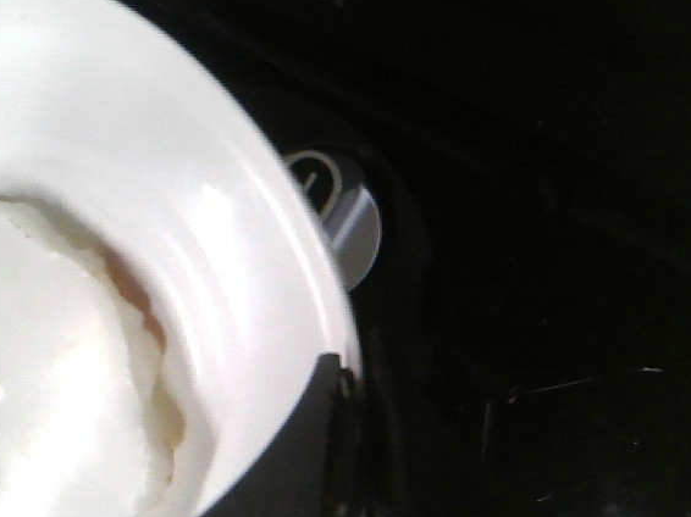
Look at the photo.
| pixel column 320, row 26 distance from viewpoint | 17.0 centimeters |
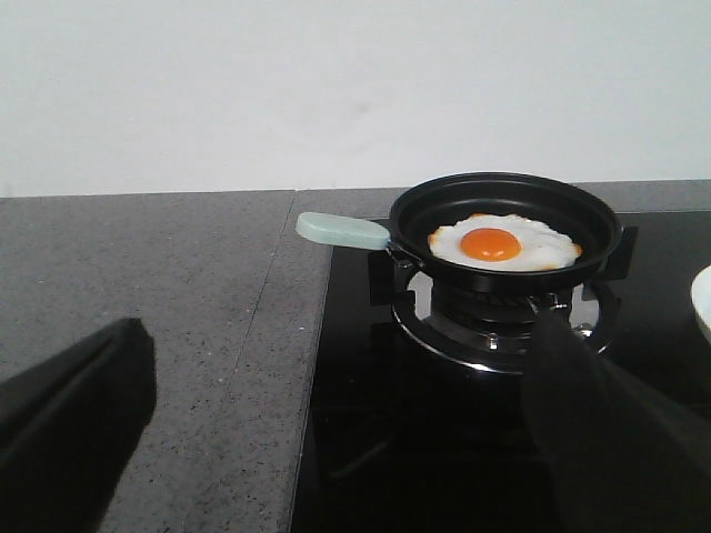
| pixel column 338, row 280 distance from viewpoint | 50.7 centimeters |
